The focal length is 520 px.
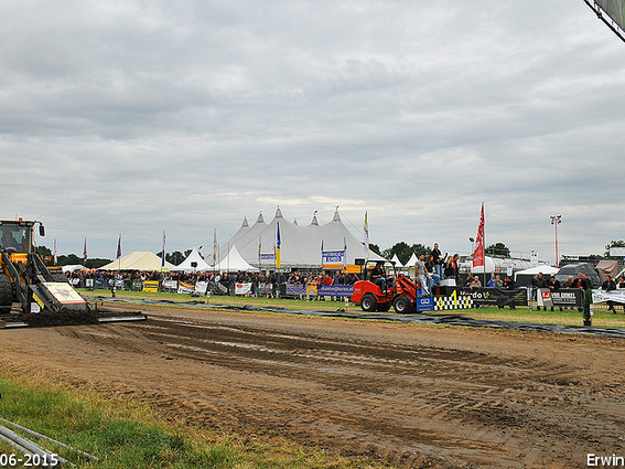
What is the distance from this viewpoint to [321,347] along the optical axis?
10607mm

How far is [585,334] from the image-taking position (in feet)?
41.2

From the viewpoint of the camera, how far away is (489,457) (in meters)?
4.36

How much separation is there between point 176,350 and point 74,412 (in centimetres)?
497

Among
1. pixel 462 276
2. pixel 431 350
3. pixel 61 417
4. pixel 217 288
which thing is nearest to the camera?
pixel 61 417

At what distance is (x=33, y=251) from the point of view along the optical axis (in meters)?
16.0

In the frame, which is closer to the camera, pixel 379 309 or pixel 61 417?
pixel 61 417

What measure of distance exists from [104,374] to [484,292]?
1765 centimetres

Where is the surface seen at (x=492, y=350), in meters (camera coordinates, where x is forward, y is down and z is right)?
(10.18, 2.28, 3.53)

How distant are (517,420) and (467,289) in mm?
17226

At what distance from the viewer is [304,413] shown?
570cm

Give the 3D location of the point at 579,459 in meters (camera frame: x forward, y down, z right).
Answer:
(4.29, 1.87, 2.22)

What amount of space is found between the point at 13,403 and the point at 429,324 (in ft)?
38.6

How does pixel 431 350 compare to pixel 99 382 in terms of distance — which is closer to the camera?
pixel 99 382

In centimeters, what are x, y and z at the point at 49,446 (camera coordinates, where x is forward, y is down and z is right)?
(431, 173, -215)

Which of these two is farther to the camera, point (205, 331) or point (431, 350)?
point (205, 331)

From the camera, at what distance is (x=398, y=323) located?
16.0 meters

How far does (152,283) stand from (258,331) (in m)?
28.1

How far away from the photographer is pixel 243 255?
164 feet

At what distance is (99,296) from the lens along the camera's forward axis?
1247 inches

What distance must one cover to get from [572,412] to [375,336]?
709 cm

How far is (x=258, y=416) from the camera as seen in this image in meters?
5.56

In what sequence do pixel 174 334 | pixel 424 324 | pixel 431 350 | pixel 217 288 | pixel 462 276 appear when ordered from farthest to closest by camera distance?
pixel 462 276 > pixel 217 288 > pixel 424 324 > pixel 174 334 > pixel 431 350
